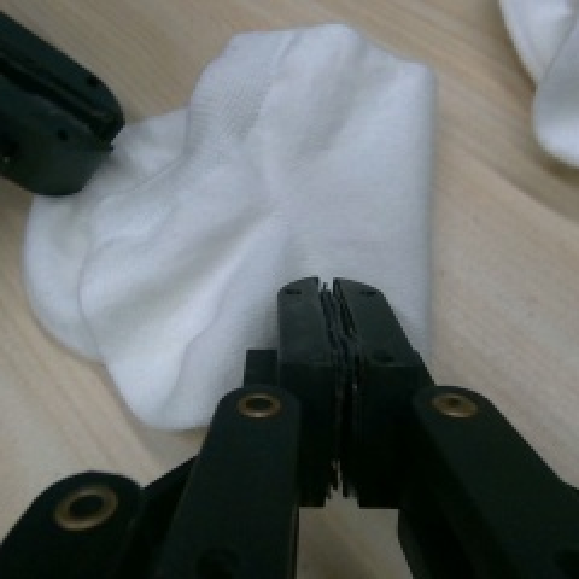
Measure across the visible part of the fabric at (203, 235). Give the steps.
Actual size ≈ 9.7 cm
Endpoints: (30, 290), (430, 163)
Size in pixels = sqrt((430 - 30)^2 + (290 - 163)^2) = 420 px
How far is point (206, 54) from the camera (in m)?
0.158
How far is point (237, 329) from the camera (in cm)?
9.1
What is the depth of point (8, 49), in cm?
11.8
